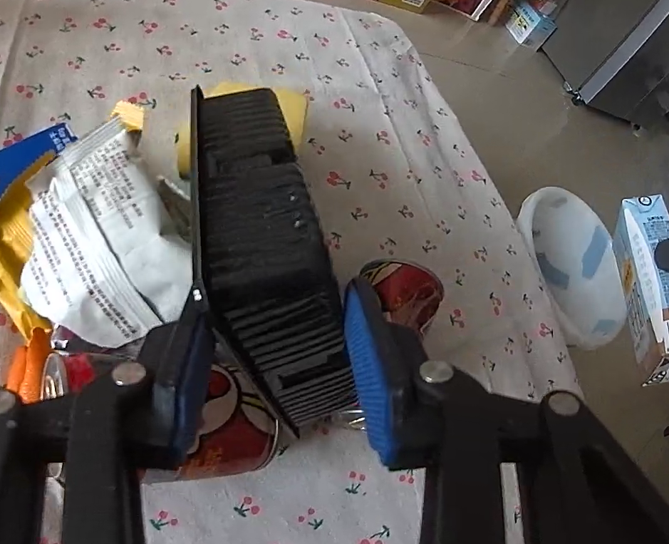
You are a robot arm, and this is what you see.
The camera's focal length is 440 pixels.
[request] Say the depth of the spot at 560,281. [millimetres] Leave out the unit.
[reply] 538
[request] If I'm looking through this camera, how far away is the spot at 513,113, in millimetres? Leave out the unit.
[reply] 1147
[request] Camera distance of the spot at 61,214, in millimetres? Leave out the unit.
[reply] 141
